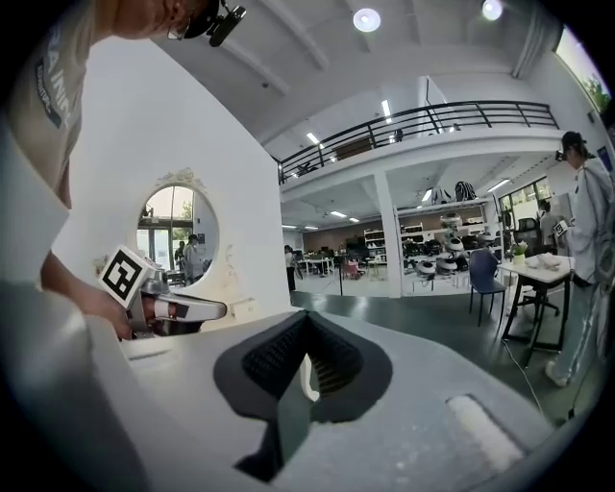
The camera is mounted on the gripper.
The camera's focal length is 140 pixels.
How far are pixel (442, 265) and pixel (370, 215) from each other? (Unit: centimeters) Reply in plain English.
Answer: As the crow flies, pixel (442, 265) to pixel (370, 215) is 341.4 cm.
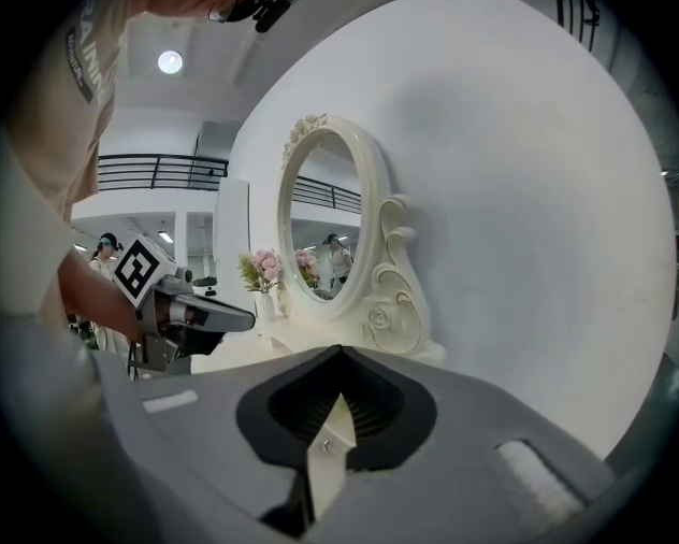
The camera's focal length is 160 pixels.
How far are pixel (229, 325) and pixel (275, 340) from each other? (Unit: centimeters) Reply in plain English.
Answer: As the crow flies, pixel (229, 325) to pixel (275, 340) is 48.5 cm.
